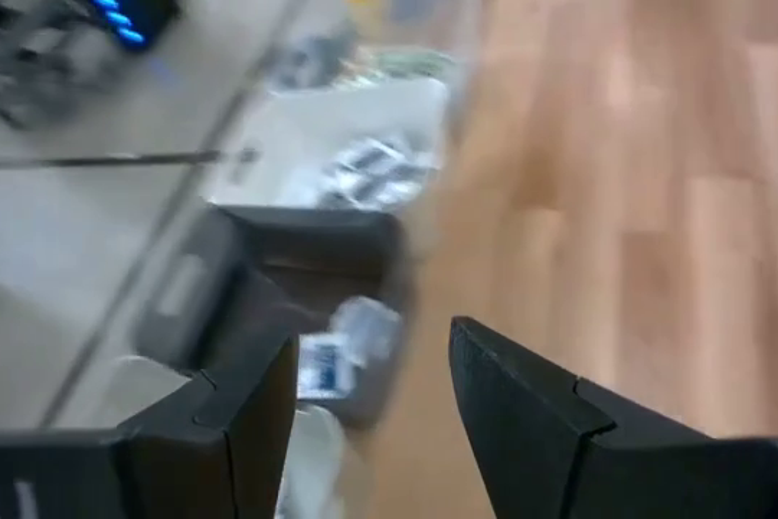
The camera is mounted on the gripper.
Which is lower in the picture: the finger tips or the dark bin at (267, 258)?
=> the finger tips
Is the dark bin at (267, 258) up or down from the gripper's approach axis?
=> down
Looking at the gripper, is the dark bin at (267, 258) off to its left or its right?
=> left
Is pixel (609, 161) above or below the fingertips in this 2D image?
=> above
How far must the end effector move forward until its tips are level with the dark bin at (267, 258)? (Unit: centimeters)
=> 32.6
